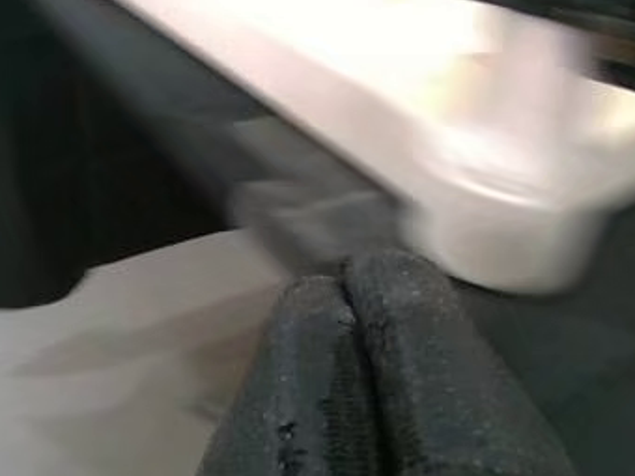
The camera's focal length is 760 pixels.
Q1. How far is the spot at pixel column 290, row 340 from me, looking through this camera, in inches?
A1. About 3.0 in from the camera.

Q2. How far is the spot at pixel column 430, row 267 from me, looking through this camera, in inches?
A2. About 3.6 in from the camera.

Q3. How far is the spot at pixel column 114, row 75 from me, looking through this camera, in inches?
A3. About 14.6 in from the camera.

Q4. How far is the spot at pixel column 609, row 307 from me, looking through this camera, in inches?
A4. About 8.9 in from the camera.

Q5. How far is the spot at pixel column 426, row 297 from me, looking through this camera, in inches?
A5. About 3.2 in from the camera.

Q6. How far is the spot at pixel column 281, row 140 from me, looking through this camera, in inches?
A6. About 12.3 in from the camera.

